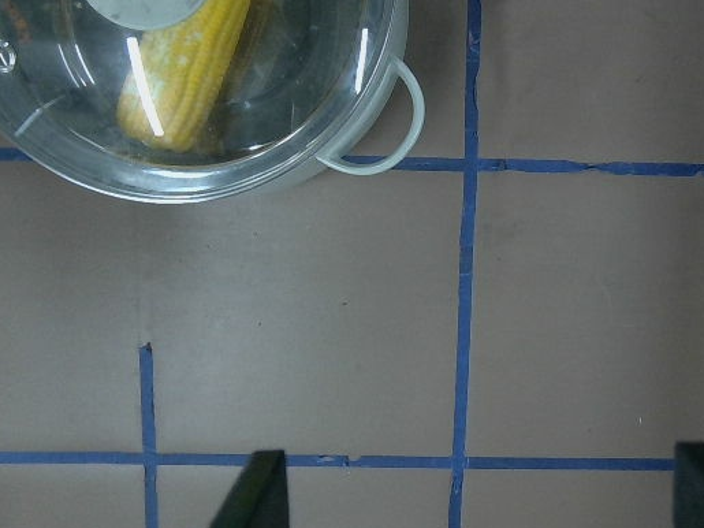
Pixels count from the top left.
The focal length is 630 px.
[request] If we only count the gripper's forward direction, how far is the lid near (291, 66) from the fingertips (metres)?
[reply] The lid near (291, 66) lies ahead of the gripper tips, along the gripper axis, by 0.276 metres.
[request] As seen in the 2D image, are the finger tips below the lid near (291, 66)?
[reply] Yes.
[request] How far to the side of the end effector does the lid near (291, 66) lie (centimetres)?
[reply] The left/right gap between the gripper fingers and the lid near (291, 66) measures 10.5 centimetres left.
